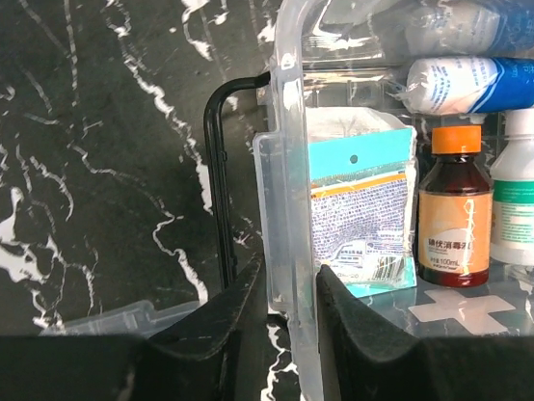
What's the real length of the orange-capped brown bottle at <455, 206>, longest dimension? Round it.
10 centimeters

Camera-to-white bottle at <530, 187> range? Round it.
22 centimeters

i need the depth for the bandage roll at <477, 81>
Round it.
21 centimeters

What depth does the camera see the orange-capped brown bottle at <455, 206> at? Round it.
22 centimeters

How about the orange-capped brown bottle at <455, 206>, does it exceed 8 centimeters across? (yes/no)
no

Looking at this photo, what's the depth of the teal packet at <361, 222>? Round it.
22 centimeters

